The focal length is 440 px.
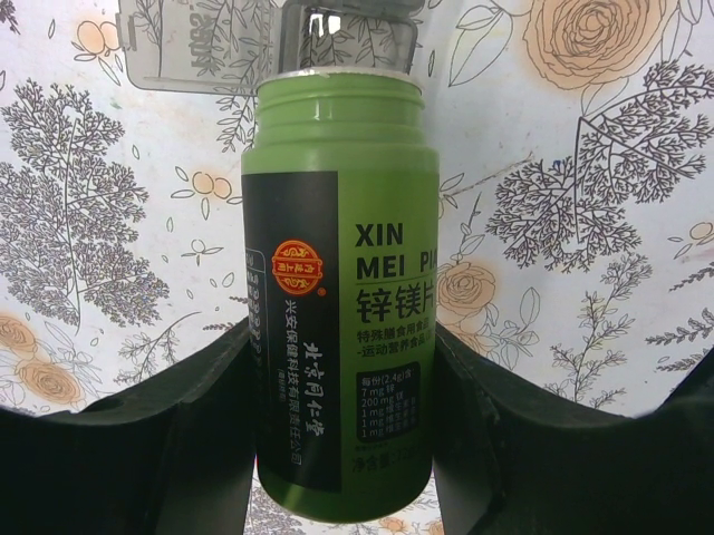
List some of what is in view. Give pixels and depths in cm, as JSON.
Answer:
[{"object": "green pill bottle", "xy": [340, 301], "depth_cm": 9.2}]

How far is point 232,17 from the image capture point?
14.2 centimetres

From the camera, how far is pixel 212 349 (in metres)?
0.108

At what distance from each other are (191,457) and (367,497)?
0.149 feet

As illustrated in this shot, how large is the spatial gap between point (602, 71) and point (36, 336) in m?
0.296

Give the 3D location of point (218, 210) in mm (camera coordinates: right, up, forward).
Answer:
(-55, 26, 184)

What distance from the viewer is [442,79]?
5.71 inches

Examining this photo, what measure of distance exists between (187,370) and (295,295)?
0.028 metres

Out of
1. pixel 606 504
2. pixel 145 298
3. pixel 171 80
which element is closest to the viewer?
pixel 606 504

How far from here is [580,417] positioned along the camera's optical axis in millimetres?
65

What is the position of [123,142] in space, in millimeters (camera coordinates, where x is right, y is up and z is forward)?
(-89, 51, 171)

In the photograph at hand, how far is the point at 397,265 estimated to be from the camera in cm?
9.4

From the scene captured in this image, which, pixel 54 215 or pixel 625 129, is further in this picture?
pixel 54 215

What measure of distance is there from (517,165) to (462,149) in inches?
0.82

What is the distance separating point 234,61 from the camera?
0.491 feet

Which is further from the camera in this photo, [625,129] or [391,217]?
[625,129]

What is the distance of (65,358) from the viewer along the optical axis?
0.253 m

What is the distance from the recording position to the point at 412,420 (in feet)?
0.339
